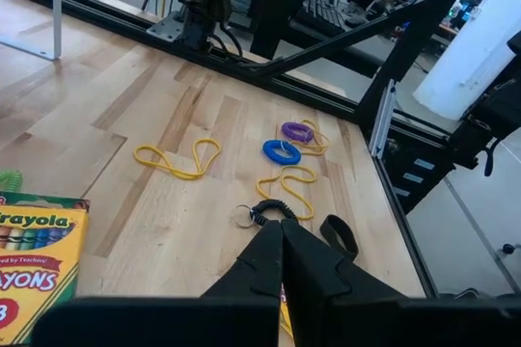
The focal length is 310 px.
Report the horizontal and vertical correction that brings the gripper in line with the yellow-and-green crayon box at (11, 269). In cm, please.
16.6 cm left / 6.9 cm down

how far is the hand from the green coil at the finger tips
In cm, please.
About 26.3 cm

